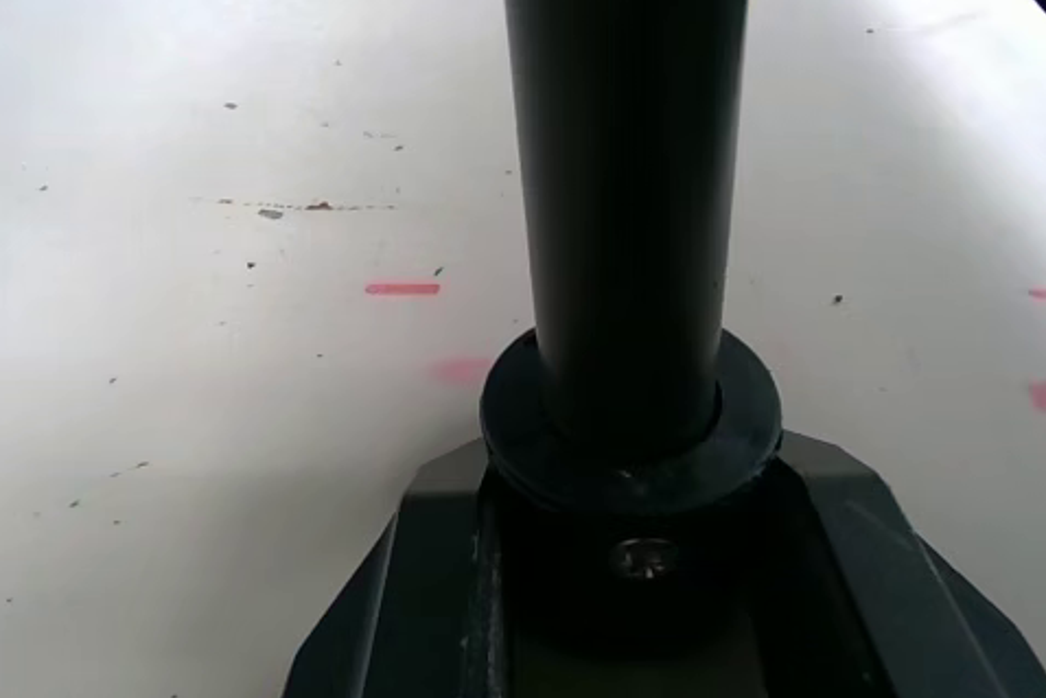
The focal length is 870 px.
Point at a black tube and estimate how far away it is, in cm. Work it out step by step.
Position in the image: (618, 246)
Edges: (521, 155), (734, 155)
Apparent span = 734 − 521 = 213 px
True span ≈ 1.5 cm
Distance from the camera = focal length × true span ÷ apparent span = 870 × 1.5 ÷ 213 = 6.1 cm
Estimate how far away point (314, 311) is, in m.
0.128
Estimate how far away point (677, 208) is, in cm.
6.2
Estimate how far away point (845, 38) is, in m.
0.188
